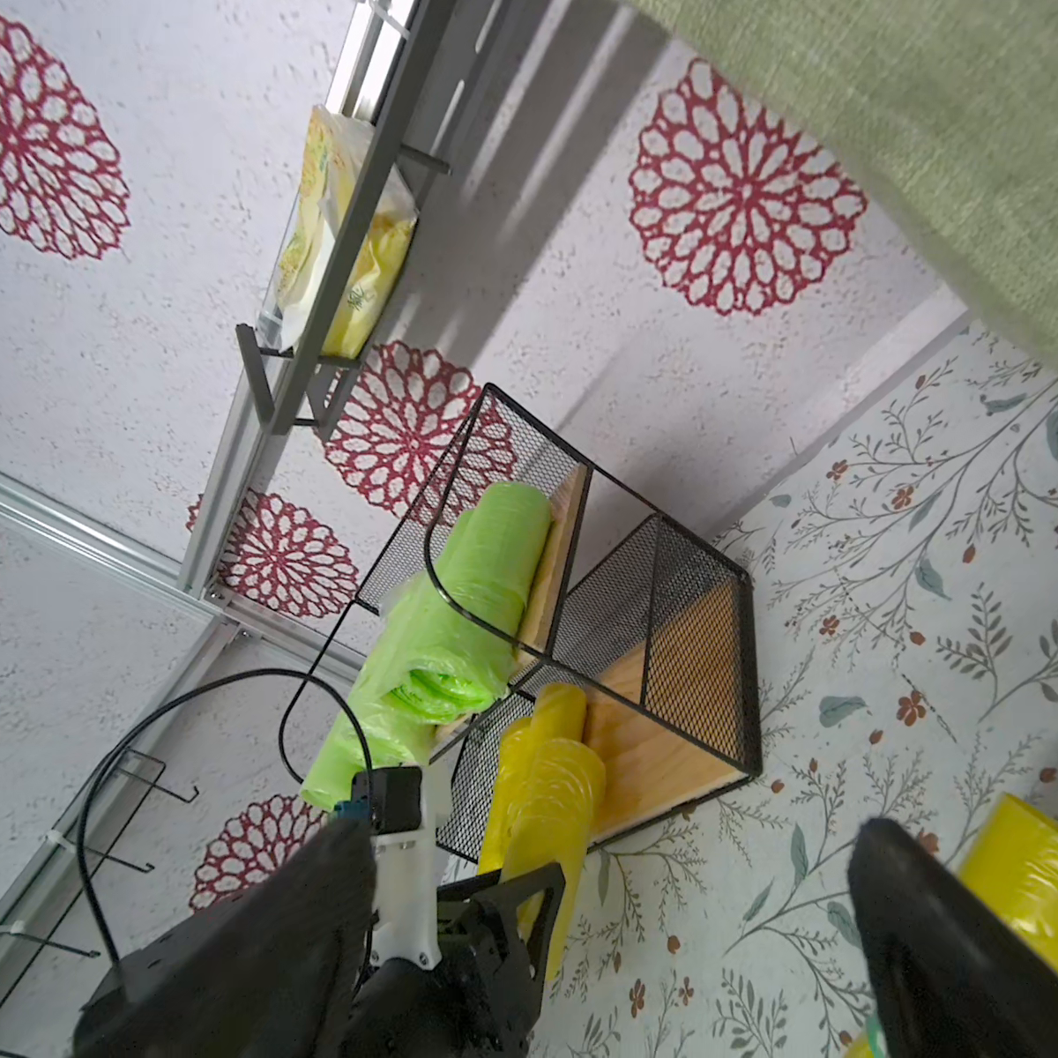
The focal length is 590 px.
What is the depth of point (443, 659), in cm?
31.3
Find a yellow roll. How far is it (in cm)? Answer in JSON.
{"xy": [566, 780], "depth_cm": 45.7}
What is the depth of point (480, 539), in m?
0.373
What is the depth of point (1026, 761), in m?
0.251
